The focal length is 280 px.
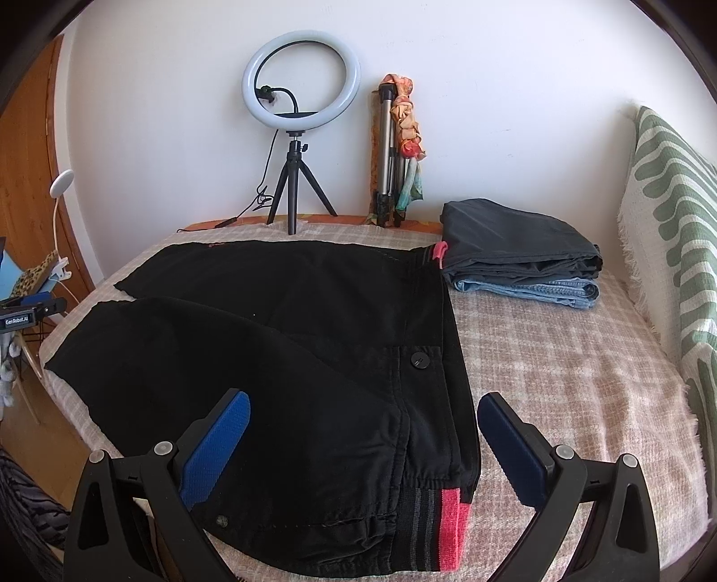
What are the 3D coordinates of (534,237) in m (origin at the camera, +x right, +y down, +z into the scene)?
(0.265, -0.110, 0.350)

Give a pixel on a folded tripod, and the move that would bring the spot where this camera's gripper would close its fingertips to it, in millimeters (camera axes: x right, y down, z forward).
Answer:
[388, 152], offset (49, -327, 324)

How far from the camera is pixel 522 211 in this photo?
0.447 meters

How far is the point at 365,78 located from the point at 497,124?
282 millimetres

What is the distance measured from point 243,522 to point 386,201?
521 millimetres

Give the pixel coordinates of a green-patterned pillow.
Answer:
(672, 215)

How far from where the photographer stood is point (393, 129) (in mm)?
432

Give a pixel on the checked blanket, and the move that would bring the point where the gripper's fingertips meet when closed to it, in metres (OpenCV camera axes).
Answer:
(560, 372), offset (0.208, 0.030, 0.099)

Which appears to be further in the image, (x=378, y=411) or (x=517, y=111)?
(x=517, y=111)

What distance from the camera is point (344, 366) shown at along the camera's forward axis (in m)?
0.242

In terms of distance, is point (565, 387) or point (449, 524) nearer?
point (449, 524)

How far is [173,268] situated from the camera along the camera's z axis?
1.459ft

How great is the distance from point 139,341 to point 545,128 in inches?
30.58

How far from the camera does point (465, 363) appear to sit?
252mm

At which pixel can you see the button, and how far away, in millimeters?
(419, 361), 239 millimeters

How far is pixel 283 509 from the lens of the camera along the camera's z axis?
0.131 metres

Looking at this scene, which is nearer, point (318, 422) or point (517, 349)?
point (318, 422)

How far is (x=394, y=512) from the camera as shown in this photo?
127mm

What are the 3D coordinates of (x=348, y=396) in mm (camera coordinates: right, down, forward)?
(-8, 60, 182)

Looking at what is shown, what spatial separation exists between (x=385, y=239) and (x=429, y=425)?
373mm

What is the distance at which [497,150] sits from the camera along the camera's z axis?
443mm
